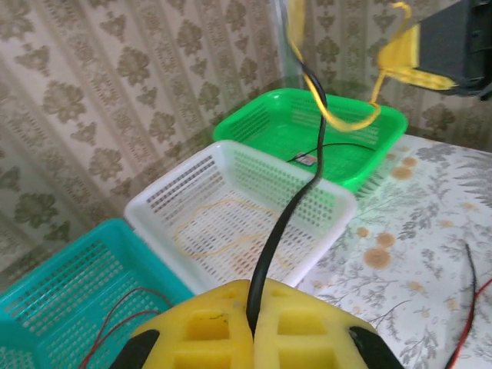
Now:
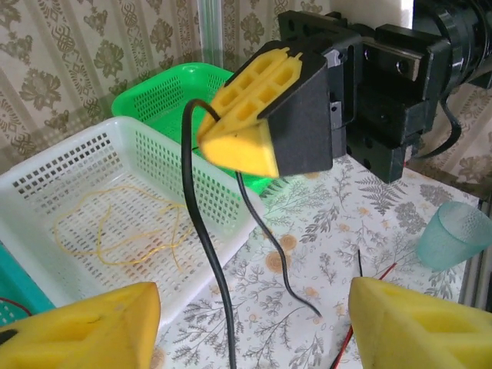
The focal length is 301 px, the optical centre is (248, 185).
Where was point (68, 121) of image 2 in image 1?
[181, 150]
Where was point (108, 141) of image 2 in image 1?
[213, 162]
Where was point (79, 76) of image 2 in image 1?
[188, 113]
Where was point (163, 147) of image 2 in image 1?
[260, 161]
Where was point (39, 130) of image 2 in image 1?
[161, 159]
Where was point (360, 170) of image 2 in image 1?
[459, 166]
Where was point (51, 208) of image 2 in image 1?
[173, 220]
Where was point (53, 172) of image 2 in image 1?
[173, 190]
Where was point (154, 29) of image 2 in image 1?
[242, 67]
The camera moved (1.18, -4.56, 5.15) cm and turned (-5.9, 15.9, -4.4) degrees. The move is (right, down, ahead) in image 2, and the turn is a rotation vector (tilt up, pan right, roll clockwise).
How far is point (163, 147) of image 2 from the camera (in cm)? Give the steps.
Match in image 1: (260, 161)
Lens distortion: small
Without the rotation = (260, 161) rotated by (5.9, -15.9, 4.4) degrees = (178, 126)
Parallax in y = 126 − 147 = -21 px
Pixels from centre = 126 − 185 = -59 px
Depth = (focal length × move down − pixels from centre × move ahead) / parallax = (301 × (-4.56) − (-59) × 5.15) / (-21) = (-1372.56 − (-303.85)) / (-21) = -1068.71 / (-21) = 50.9 cm
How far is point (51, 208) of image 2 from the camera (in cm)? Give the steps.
Match in image 1: (173, 220)
Lens distortion: small
Without the rotation = (173, 220) rotated by (5.9, -15.9, 4.4) degrees = (74, 181)
Parallax in y = 181 − 208 = -27 px
Pixels from centre = 181 − 185 = -4 px
Depth = (focal length × move down − pixels from centre × move ahead) / parallax = (301 × (-4.56) − (-4) × 5.15) / (-27) = (-1372.56 − (-20.6)) / (-27) = -1351.96 / (-27) = 50.1 cm
